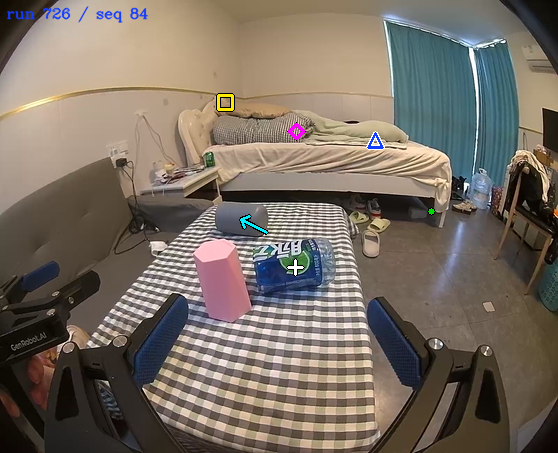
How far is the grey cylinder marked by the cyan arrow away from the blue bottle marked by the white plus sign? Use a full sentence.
A string stretched from the grey cylinder marked by the cyan arrow to the blue bottle marked by the white plus sign would measure 0.20 metres.

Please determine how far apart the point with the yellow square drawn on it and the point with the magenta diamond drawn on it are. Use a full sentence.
Between the point with the yellow square drawn on it and the point with the magenta diamond drawn on it, the distance is 1.10 metres.

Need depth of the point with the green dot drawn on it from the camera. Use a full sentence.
Seen from the camera, the point with the green dot drawn on it lies at a depth of 1.53 metres.

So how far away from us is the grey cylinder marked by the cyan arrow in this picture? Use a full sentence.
The grey cylinder marked by the cyan arrow appears at a camera distance of 0.44 metres.

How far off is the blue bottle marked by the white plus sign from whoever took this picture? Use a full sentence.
The depth of the blue bottle marked by the white plus sign is 0.28 metres.

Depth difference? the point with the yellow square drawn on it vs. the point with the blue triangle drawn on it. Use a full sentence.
Measured from the camera, the point with the yellow square drawn on it sits behind the point with the blue triangle drawn on it by 0.34 metres.

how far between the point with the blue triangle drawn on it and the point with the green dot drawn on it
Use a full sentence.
The direct distance between the point with the blue triangle drawn on it and the point with the green dot drawn on it works out to 0.81 metres.

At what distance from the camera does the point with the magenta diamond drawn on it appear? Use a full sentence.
The point with the magenta diamond drawn on it lies at roughly 1.54 metres from the camera.

